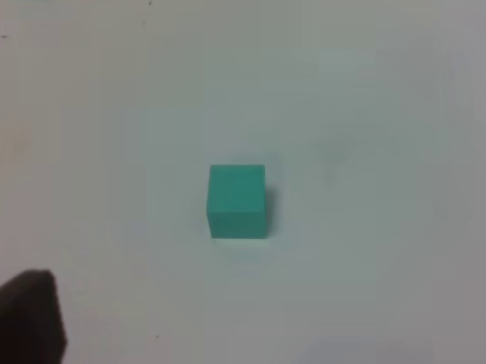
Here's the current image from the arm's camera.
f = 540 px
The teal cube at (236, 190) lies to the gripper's left.
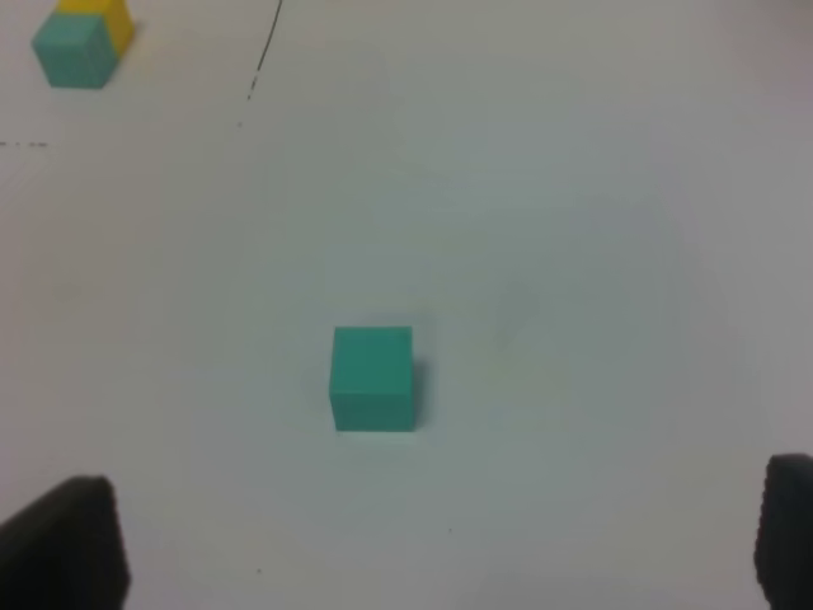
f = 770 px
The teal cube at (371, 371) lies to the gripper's left.
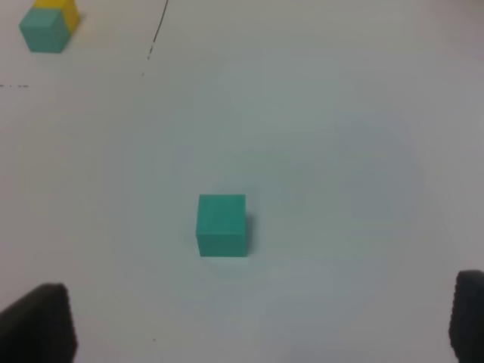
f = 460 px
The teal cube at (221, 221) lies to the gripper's left.
